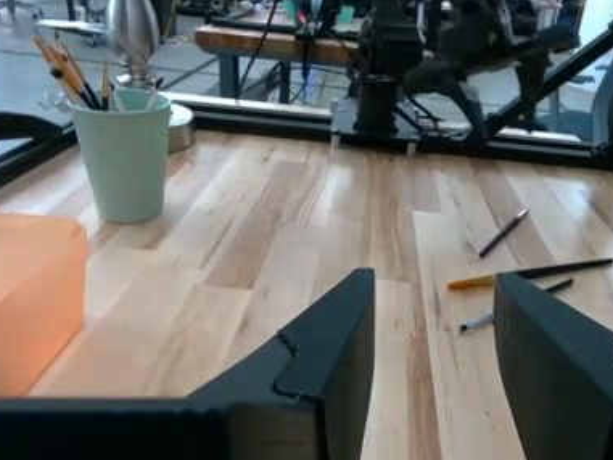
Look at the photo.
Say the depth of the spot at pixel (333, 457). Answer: 6.7 cm
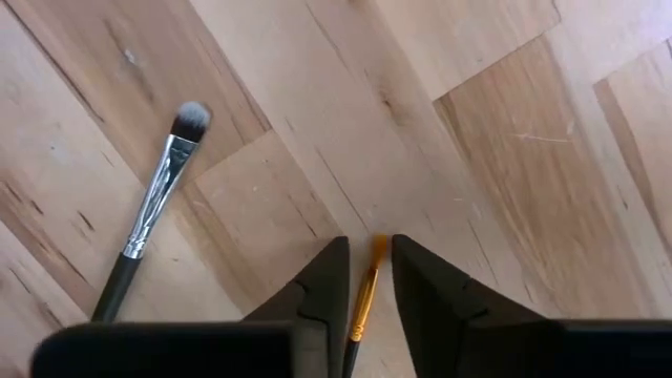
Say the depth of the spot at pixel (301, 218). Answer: 10.5 cm
